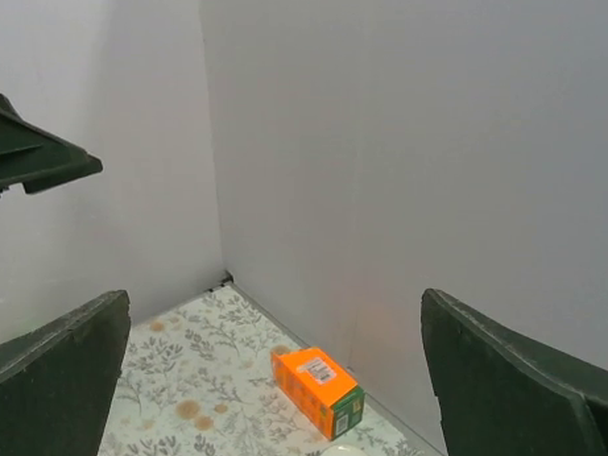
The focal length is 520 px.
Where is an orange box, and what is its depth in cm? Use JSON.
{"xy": [323, 390], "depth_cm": 80.1}
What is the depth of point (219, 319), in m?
1.06
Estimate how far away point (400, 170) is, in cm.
69.4
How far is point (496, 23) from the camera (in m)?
0.53
